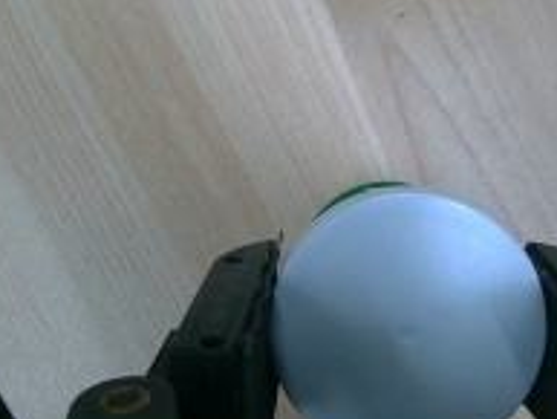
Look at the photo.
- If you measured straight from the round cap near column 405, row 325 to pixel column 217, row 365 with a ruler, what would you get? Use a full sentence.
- The round cap near column 405, row 325 and pixel column 217, row 365 sit about 25 millimetres from each other.
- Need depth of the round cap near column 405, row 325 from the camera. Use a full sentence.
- The z-distance from the camera to the round cap near column 405, row 325 is 78 millimetres.
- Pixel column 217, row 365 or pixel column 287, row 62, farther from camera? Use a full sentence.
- Of pixel column 217, row 365 and pixel column 287, row 62, the one sitting further away is pixel column 287, row 62.
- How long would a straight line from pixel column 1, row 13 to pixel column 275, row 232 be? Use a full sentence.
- The distance from pixel column 1, row 13 to pixel column 275, row 232 is 87 millimetres.
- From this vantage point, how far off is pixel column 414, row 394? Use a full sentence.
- The estimated depth of pixel column 414, row 394 from the camera is 78 millimetres.
